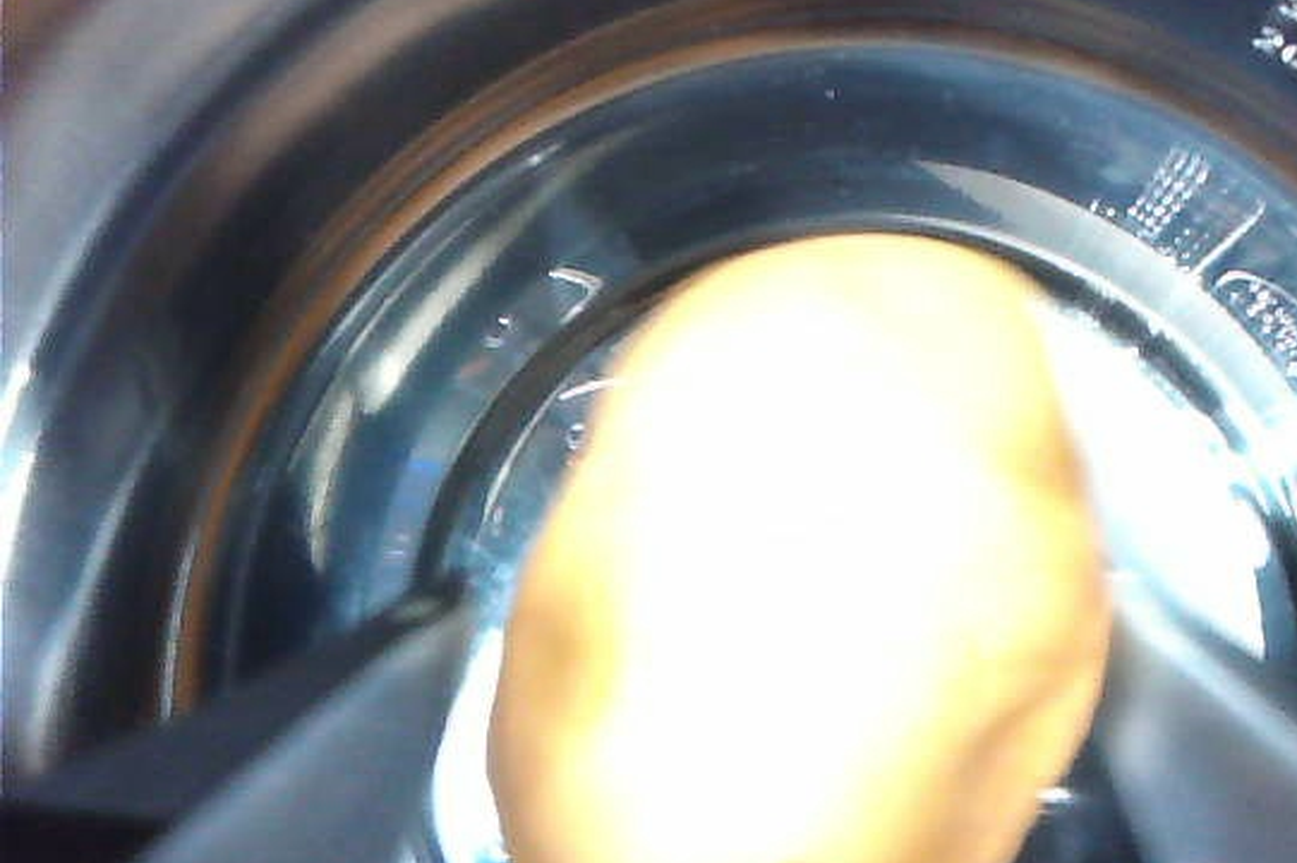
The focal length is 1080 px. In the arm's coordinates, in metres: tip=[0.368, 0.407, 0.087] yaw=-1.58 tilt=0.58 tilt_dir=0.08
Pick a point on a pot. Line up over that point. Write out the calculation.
Pot: pixel (219, 176)
Where the gripper would land: (785, 596)
Offset right in the image ≈ -0.066 m
Offset up in the image ≈ 0.047 m
Image right, in the arm's axes = (cos(yaw), sin(yaw)) = (cos(-1.58), sin(-1.58)) = (-0.009, -1.000)
Image up, in the arm's axes = (-sin(yaw), cos(yaw)) = (1.000, -0.009)
Move = offset right × image right + offset up × image up = -0.066 × (-0.009, -1.000) + 0.047 × (1.000, -0.009) = (0.048, 0.066) m
Target = tip + move = (0.368, 0.407) + (0.048, 0.066) = (0.416, 0.473) m
Distance to move = √(0.048² + 0.066²) = 0.082 m
Lined up before the move (within 0.02 m)? 0.082 ≥ 0.02, so no
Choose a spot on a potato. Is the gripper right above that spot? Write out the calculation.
Potato: pixel (804, 583)
Where the gripper would land: (785, 596)
Offset right in the image ≈ 0.004 m
Offset up in the image ≈ 0.000 m
Image right, in the arm's axes = (cos(yaw), sin(yaw)) = (cos(-1.58), sin(-1.58)) = (-0.009, -1.000)
Image up, in the arm's axes = (-sin(yaw), cos(yaw)) = (1.000, -0.009)
Move = offset right × image right + offset up × image up = 0.004 × (-0.009, -1.000) + 0.000 × (1.000, -0.009) = (0.000, -0.004) m
Target = tip + move = (0.368, 0.407) + (0.000, -0.004) = (0.368, 0.403) m
Distance to move = √(0.000² + (-0.004)²) = 0.004 m
Lined up (within 0.02 m)? 0.004 < 0.02, so yes
